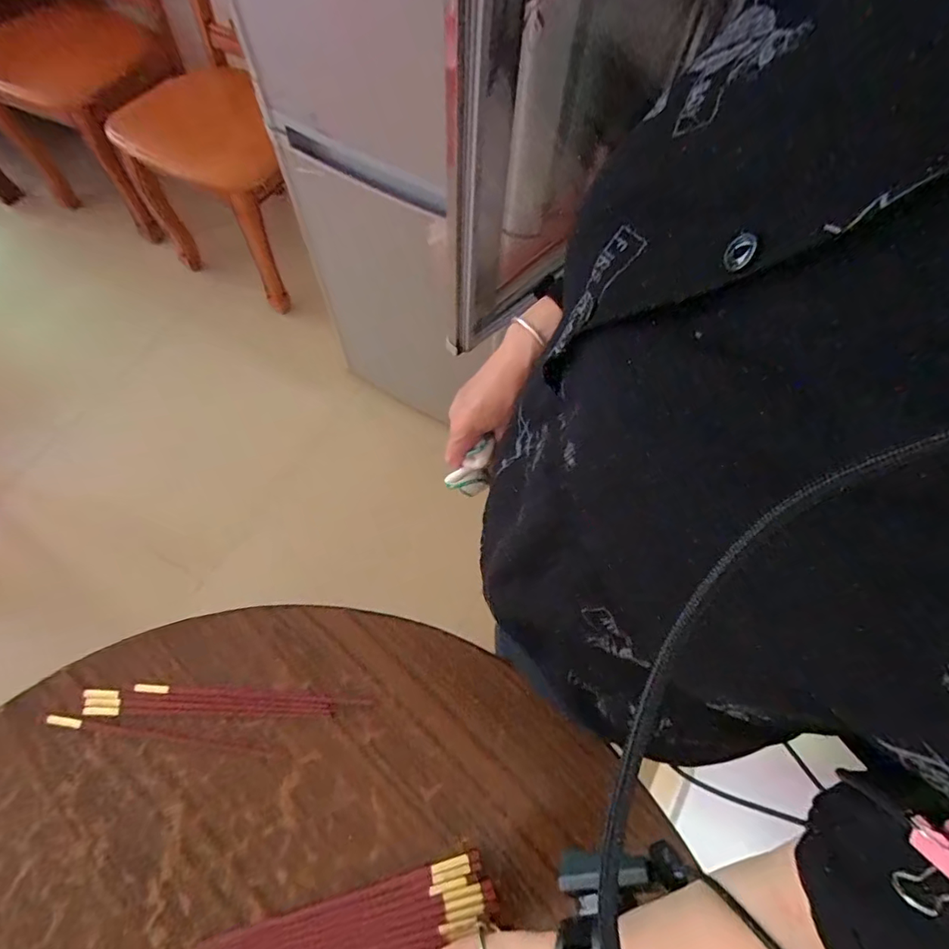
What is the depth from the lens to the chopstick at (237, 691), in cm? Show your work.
Edge pixels: (131, 690), (369, 700)
True size parallel to the image plane ≈ 23.3 cm
Apparent size = √((369 - 131)² + (700 - 690)²) = 238 px
Focal length ≈ 510 px
Depth = focal length · true size / apparent size = 510 · 23.3 / 238 = 49.9 cm
